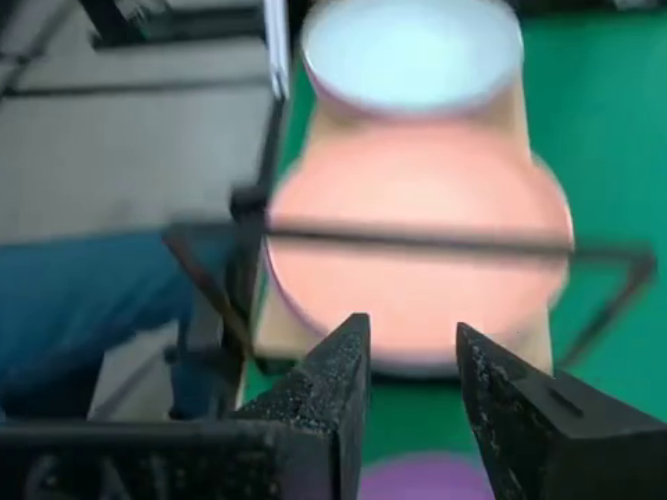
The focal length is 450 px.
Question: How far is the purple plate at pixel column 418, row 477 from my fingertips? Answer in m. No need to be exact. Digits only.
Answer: 0.21

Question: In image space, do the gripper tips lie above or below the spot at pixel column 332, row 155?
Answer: below

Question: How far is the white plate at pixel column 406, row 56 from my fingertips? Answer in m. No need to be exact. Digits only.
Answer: 0.35

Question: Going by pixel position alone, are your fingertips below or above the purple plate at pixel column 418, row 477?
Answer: above

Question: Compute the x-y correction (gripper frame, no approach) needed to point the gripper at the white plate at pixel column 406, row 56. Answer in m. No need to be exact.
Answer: 0.03 right, 0.08 up

